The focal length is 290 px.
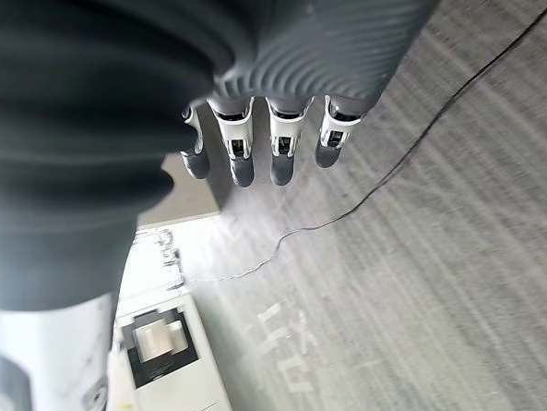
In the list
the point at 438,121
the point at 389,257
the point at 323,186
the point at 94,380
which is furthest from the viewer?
the point at 323,186

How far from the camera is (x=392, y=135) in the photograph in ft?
2.627

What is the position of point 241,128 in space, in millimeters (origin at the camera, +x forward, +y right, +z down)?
(146, -16, -38)

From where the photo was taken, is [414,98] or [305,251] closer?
[414,98]

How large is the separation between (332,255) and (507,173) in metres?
0.571

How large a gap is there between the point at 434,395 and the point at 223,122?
999 millimetres

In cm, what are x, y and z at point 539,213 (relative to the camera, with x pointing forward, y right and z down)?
(57.8, 50.2, 1.7)

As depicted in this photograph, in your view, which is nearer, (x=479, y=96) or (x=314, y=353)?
(x=479, y=96)

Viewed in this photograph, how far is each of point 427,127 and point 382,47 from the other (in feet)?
2.424

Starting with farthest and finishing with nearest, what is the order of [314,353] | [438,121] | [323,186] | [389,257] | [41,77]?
[314,353]
[323,186]
[389,257]
[438,121]
[41,77]

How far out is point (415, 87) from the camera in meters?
0.733

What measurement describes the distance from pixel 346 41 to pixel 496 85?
70.2 cm

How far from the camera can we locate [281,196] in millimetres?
1273

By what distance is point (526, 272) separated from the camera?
60.5 centimetres

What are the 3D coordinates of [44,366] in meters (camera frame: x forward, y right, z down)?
(0.051, -0.043, 0.031)

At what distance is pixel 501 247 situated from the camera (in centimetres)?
63.4

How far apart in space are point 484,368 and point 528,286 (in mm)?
239

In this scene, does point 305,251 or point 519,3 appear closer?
point 519,3

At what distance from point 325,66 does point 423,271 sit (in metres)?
0.825

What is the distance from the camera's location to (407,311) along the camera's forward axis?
0.841 metres

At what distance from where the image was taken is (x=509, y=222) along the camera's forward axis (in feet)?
2.026

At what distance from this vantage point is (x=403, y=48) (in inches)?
3.56

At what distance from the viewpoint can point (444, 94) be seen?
68.5 cm
